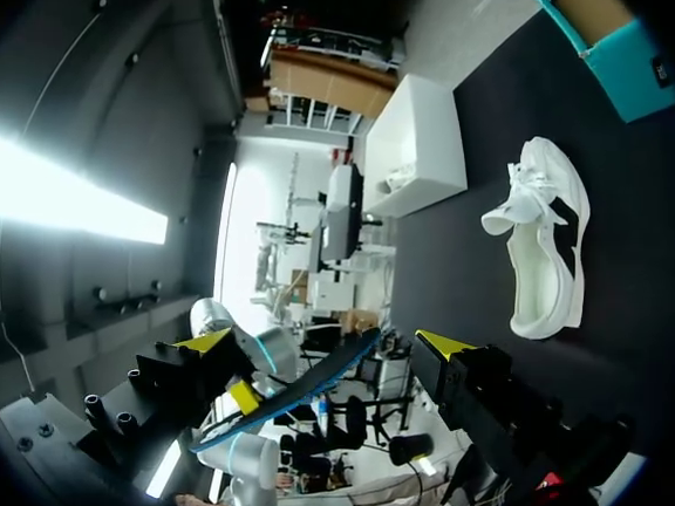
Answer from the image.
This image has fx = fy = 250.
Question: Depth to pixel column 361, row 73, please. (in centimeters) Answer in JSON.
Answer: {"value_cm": 273.9}

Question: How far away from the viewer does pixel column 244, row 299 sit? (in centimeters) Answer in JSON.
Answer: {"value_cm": 472.6}

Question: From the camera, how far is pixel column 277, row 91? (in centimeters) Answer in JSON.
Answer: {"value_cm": 354.8}

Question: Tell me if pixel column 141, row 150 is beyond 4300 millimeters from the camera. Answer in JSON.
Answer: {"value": false}

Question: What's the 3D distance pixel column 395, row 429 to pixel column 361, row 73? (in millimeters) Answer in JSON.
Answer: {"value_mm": 4237}

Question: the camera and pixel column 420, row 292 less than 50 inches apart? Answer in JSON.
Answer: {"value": true}

